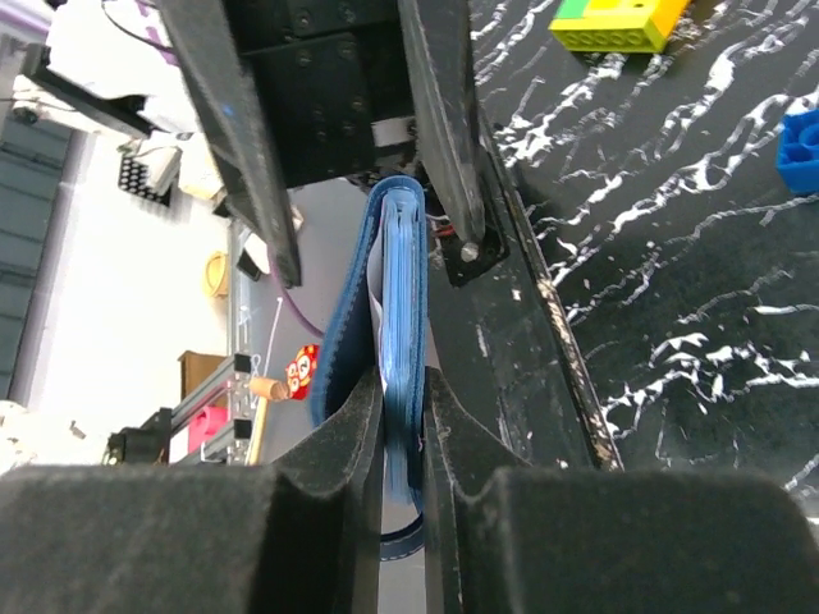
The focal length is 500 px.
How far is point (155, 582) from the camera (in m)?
0.029
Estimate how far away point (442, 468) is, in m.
0.077
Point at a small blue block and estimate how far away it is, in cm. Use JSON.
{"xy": [797, 156], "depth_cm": 27.8}
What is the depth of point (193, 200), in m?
2.735
